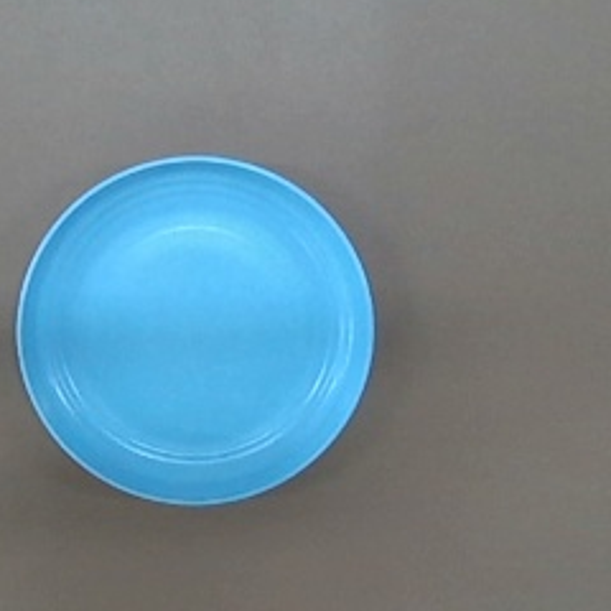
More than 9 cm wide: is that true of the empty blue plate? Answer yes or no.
Yes.
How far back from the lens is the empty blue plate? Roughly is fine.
57 cm.
